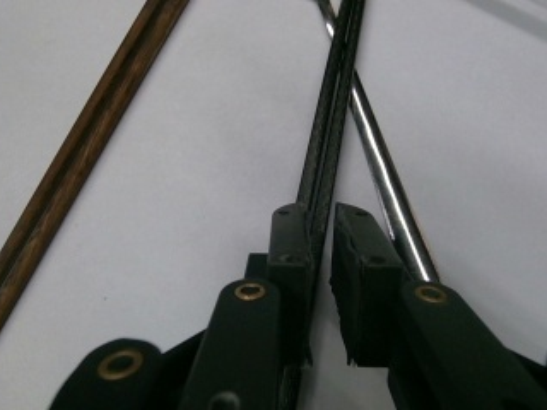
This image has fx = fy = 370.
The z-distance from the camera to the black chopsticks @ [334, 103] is 0.137 m.
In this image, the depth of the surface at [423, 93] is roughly 0.135 m.
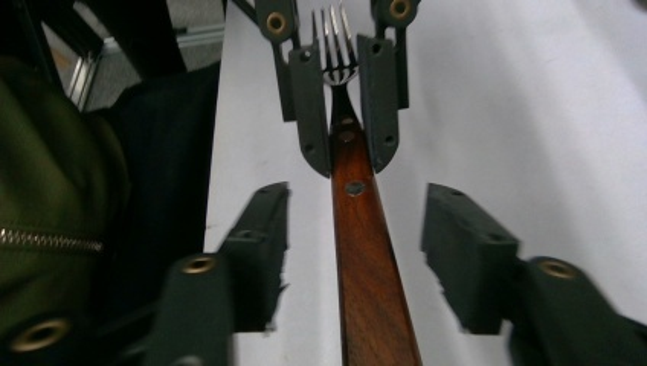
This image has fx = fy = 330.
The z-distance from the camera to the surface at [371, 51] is 0.084 m.
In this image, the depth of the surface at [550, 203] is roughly 0.156 m.
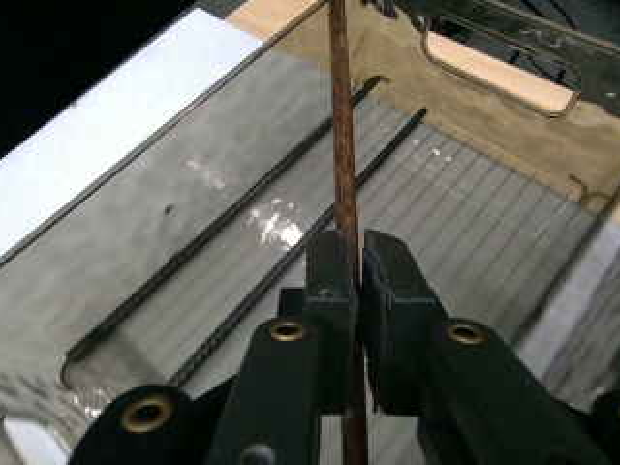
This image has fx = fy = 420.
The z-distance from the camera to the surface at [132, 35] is 0.364 m.
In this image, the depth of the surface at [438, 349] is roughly 0.065 m.
